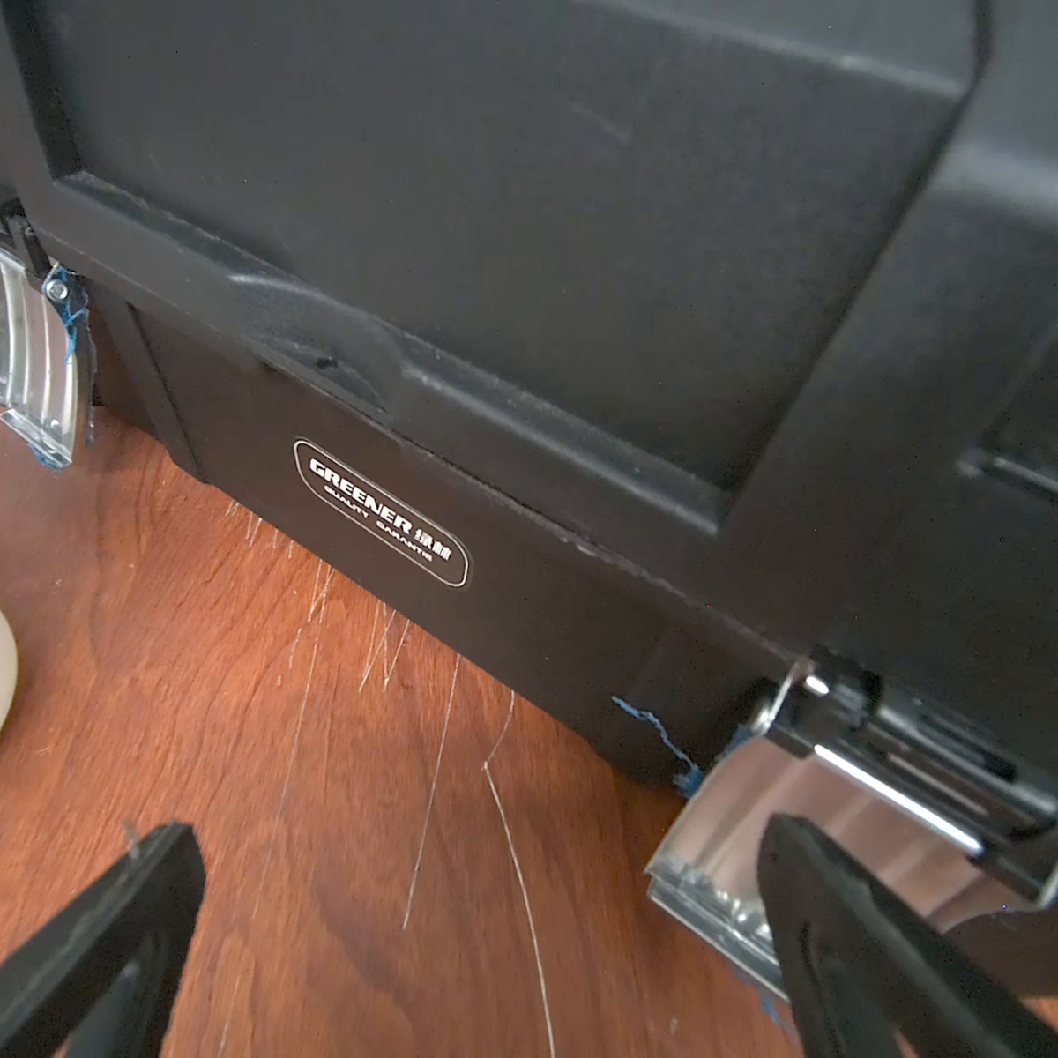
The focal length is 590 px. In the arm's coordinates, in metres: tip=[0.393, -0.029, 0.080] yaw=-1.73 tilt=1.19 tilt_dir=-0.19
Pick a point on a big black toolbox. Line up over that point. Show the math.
Big black toolbox: at (792, 361)
Where the gripper would land: (463, 936)
Gap right in the image ≈ 0.031 m
Gap up in the image ≈ 0.038 m
Image right, in the arm's axes = (cos(yaw), sin(yaw)) = (cos(-1.73), sin(-1.73)) = (-0.159, -0.987)
Image up, in the arm's axes = (-sin(yaw), cos(yaw)) = (0.987, -0.159)
Move = gap right * image right + gap up * image up = 0.031 * (-0.159, -0.987) + 0.038 * (0.987, -0.159) = (0.033, -0.037) m
Goal = tip + move = (0.393, -0.029) + (0.033, -0.037) = (0.426, -0.066) m
Length of the move = sqrt(0.033^2 + (-0.037)^2) = 0.050 m
Lined up to begin with (within 0.02 m)? 0.050 >= 0.02, so no
